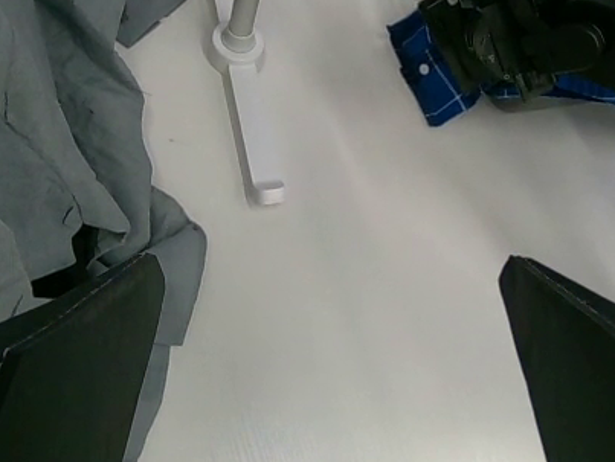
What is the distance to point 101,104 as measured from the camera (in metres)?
0.499

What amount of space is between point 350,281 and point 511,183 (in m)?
0.239

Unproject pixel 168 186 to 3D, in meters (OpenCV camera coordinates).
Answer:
(-0.128, -0.042, 0.560)

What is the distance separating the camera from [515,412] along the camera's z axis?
0.557 metres

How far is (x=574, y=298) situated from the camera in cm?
10.9

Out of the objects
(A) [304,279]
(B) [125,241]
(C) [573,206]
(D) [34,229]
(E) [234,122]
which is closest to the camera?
(D) [34,229]

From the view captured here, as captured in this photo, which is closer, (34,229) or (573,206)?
(34,229)

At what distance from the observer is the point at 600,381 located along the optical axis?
0.313 ft

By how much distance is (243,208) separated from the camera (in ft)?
1.869

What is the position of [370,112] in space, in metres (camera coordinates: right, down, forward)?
(0.070, -0.133, 0.655)

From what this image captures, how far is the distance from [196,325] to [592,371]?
0.444 meters

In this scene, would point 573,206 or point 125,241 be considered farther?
point 573,206

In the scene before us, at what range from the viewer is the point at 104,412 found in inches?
4.62

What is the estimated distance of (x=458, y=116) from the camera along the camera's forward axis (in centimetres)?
68.6

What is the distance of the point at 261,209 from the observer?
1.883 feet

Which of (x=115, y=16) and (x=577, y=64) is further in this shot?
(x=115, y=16)

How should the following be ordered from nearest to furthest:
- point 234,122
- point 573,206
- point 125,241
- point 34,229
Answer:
1. point 34,229
2. point 125,241
3. point 234,122
4. point 573,206

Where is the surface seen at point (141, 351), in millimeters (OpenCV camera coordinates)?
(-37, 27, 137)

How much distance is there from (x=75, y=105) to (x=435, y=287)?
0.368 m

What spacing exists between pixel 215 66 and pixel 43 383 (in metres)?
0.566

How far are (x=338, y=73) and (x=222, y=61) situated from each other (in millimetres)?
135

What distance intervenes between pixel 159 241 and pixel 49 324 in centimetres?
41.3

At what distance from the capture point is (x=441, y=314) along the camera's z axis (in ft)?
1.895
